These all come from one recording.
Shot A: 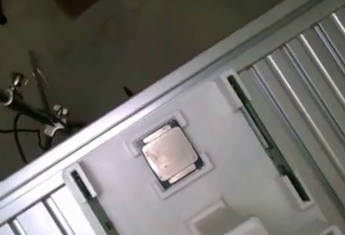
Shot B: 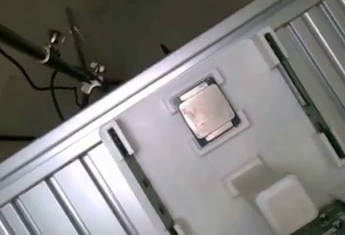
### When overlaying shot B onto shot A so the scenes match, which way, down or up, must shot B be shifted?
down

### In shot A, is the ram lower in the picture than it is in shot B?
yes

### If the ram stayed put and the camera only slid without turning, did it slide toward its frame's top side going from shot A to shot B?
no

